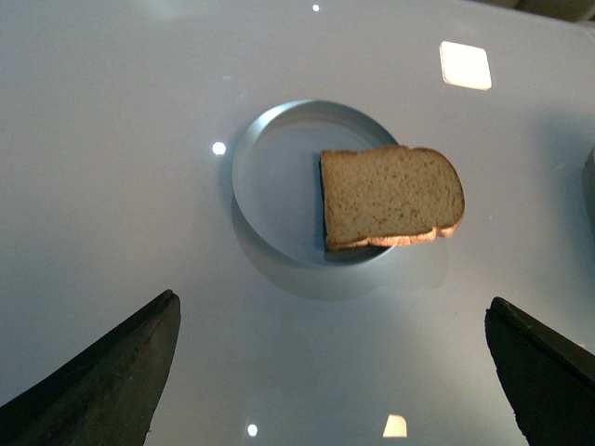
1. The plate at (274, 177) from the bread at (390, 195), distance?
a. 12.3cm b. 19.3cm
a
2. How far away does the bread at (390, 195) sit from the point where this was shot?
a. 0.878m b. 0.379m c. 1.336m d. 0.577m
b
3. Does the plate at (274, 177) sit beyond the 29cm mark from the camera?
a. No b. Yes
b
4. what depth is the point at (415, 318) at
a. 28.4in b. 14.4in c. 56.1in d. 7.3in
b
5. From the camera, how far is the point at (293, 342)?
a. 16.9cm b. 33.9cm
b
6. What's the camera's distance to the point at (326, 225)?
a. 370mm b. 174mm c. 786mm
a
